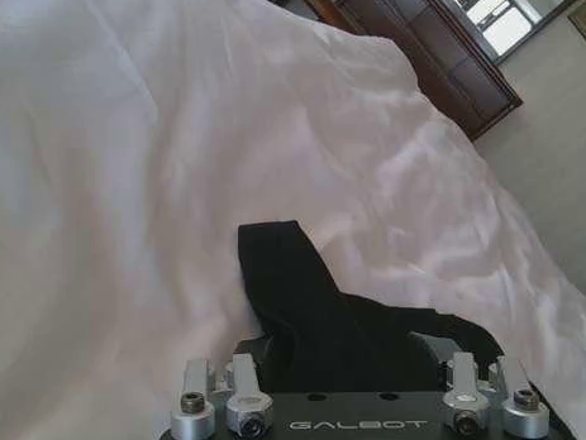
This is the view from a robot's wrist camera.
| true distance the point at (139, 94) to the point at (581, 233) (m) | 3.646 |
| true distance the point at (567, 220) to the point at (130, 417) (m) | 3.659 |
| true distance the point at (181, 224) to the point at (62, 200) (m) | 0.058 |
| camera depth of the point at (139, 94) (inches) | 9.1 |
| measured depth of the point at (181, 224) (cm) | 22.2 |
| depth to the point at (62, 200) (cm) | 17.2 |
